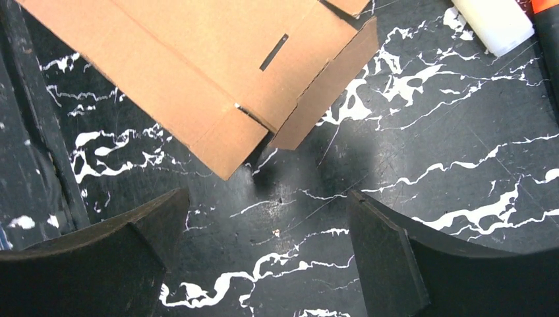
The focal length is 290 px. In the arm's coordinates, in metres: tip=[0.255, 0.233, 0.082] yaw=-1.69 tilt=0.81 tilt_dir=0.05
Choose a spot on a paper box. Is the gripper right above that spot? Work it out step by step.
Paper box: at (235, 69)
Spot straight below the gripper: (283, 178)
Error right in the image ~ -0.035 m
Error up in the image ~ 0.080 m
Image right, in the arm's axes = (cos(yaw), sin(yaw)) = (cos(-1.69), sin(-1.69)) = (-0.119, -0.993)
Image up, in the arm's axes = (-sin(yaw), cos(yaw)) = (0.993, -0.119)
Move = error right * image right + error up * image up = -0.035 * (-0.119, -0.993) + 0.080 * (0.993, -0.119) = (0.084, 0.025) m
Target = tip + move = (0.255, 0.233) + (0.084, 0.025) = (0.339, 0.258) m
Length of the move = sqrt(0.084**2 + 0.025**2) = 0.088 m
Lined up (within 0.02 m)? 0.088 >= 0.02, so no
